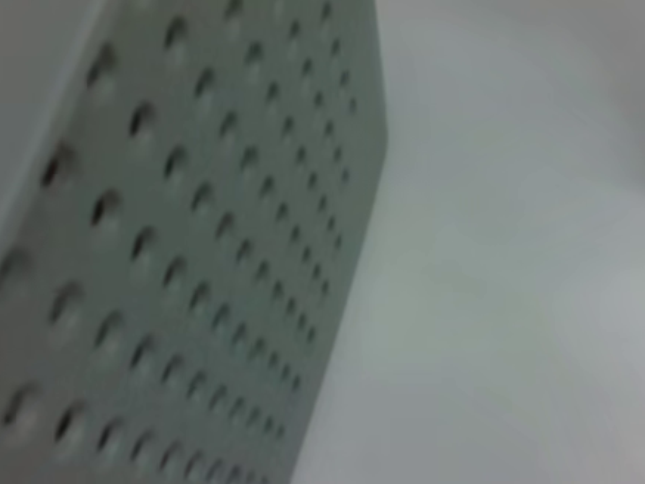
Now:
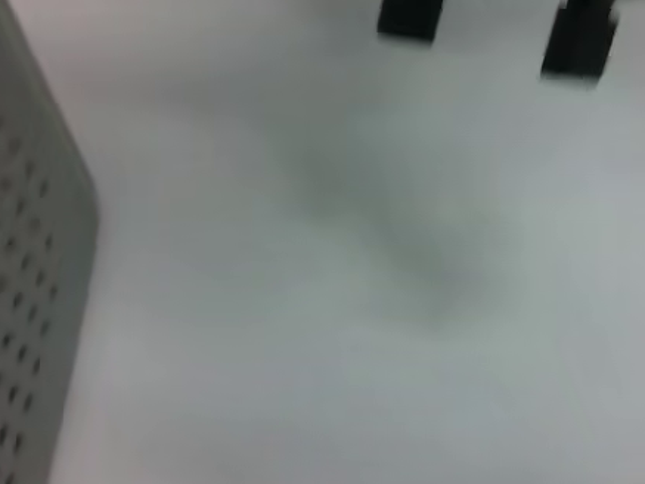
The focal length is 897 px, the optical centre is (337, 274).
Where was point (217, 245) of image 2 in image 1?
[523, 202]
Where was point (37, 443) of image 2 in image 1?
[288, 434]
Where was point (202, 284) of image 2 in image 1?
[499, 250]
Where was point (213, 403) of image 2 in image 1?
[498, 410]
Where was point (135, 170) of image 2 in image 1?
[426, 90]
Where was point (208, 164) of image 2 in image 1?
[522, 93]
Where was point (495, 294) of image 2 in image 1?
out of view
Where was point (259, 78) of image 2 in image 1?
out of view
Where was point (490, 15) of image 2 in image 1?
out of view
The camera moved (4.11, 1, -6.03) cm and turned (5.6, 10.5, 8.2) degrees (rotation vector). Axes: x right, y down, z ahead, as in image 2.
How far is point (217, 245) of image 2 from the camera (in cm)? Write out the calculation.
In image 1: (523, 202)
Lens distortion: small
Without the rotation = (523, 202) rotated by (-5.6, -10.5, -8.2) degrees = (350, 277)
Parallax in x = 350 - 217 = 133 px
Pixels from centre = 350 - 337 = 13 px
Depth = (focal length * move right - pixels from centre * move ahead) / parallax = (897 * 4.11 - 13 * (-6.03)) / 133 = (3686.67 - (-78.39)) / 133 = 3765.06 / 133 = 28.3 cm
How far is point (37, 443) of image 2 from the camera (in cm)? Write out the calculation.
In image 1: (288, 434)
Lens distortion: small
Without the rotation = (288, 434) rotated by (-5.6, -10.5, -8.2) degrees = (148, 549)
Parallax in x = 148 - 37 = 111 px
Pixels from centre = 148 - 337 = -189 px
Depth = (focal length * move right - pixels from centre * move ahead) / parallax = (897 * 4.11 - (-189) * (-6.03)) / 111 = (3686.67 - 1139.67) / 111 = 2547 / 111 = 22.9 cm
